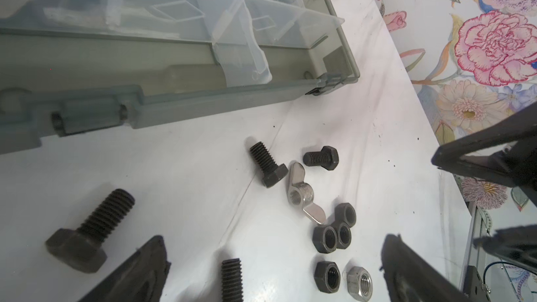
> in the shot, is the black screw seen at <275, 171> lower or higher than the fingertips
higher
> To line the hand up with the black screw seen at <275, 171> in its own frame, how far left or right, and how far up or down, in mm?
right 2, then down 23
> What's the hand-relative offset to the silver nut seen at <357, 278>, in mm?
right 79, then down 127, then forward 61
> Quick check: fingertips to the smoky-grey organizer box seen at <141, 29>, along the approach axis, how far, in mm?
101
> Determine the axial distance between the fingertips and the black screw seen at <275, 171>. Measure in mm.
78
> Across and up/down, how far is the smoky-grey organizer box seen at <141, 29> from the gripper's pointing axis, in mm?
left 89, then up 73
